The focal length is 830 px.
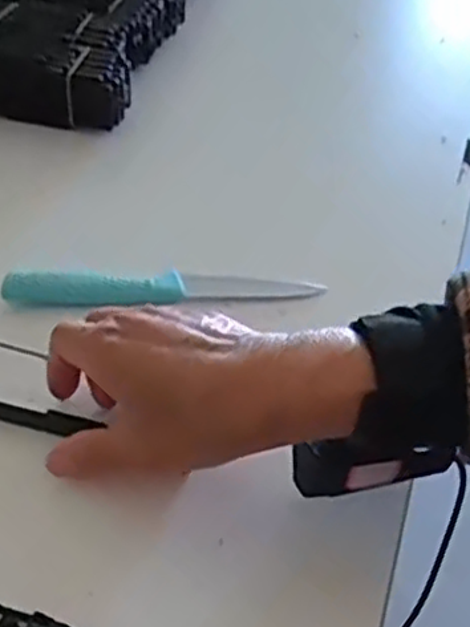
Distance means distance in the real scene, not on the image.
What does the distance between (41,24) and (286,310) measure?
1.000ft

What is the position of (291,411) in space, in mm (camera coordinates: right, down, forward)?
(22, 39, 326)

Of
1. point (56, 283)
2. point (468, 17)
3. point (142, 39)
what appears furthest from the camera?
point (468, 17)

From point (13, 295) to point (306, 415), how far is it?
21.5 cm

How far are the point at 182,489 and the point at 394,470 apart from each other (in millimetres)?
103

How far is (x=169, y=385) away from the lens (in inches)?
13.50

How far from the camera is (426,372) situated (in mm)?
311

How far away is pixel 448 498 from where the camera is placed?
0.40 metres

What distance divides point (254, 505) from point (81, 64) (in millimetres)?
349

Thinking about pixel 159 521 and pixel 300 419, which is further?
pixel 159 521

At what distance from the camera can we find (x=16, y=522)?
0.39 metres

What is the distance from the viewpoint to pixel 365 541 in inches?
15.78

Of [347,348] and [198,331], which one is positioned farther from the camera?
[198,331]

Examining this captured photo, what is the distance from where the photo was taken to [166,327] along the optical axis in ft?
1.19

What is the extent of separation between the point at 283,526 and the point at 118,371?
0.385 feet

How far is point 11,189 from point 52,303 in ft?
0.44

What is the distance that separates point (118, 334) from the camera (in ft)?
1.18

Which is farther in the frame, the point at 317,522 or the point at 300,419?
the point at 317,522

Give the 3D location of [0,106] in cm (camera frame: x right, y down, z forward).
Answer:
(-16.8, -14.6, 61.5)

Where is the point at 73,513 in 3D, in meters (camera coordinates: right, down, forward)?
(-0.077, 0.095, 0.389)

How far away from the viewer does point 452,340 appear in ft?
1.04

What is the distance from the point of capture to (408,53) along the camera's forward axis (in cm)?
158.6

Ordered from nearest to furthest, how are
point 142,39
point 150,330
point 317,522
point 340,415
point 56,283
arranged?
point 340,415
point 150,330
point 317,522
point 56,283
point 142,39
